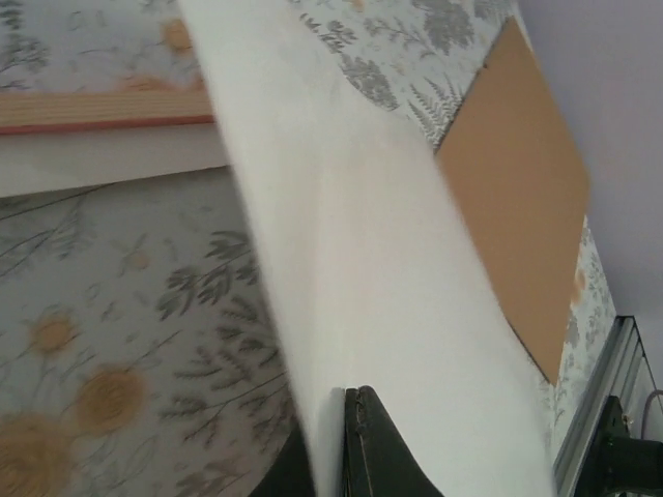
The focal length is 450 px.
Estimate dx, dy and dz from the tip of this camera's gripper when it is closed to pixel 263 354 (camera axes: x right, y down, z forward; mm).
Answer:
(-42, 27, 164)

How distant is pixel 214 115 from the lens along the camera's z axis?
0.26 m

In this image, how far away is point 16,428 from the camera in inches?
6.93

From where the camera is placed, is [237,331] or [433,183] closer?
[237,331]

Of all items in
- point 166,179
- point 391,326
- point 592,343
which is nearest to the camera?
point 166,179

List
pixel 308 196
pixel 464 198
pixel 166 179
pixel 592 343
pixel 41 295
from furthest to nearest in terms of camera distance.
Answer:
1. pixel 592 343
2. pixel 464 198
3. pixel 308 196
4. pixel 166 179
5. pixel 41 295

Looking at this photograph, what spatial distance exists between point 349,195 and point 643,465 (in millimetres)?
504

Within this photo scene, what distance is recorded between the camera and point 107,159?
218 millimetres

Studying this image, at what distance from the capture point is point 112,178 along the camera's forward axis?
21.8 centimetres

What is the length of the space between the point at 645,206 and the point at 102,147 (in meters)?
0.79

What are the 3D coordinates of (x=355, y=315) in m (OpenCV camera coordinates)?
(0.016, 0.043, 0.287)

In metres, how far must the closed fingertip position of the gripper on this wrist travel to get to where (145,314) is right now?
0.15

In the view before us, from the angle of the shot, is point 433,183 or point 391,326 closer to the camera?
point 391,326

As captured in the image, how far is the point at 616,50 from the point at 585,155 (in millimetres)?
161

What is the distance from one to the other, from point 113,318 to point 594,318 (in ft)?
2.19

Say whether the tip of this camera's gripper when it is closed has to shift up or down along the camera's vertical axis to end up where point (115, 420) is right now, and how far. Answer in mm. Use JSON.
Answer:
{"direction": "down", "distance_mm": 43}

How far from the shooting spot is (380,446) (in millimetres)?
64

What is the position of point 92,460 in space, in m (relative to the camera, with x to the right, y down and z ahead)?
(-0.103, 0.091, 0.192)

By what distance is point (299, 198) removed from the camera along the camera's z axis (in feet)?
0.91

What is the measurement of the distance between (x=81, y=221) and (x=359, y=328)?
0.17m

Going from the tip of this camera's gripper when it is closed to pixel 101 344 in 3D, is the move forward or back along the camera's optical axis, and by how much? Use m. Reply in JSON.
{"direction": "forward", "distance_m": 0.107}

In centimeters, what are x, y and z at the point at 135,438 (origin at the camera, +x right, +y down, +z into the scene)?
(-9.0, 8.7, 20.5)

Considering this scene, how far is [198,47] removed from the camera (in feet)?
0.86

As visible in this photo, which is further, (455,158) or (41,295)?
(455,158)

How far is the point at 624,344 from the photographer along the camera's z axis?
729 mm

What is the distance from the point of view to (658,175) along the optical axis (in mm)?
680

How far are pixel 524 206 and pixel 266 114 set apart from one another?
389 millimetres
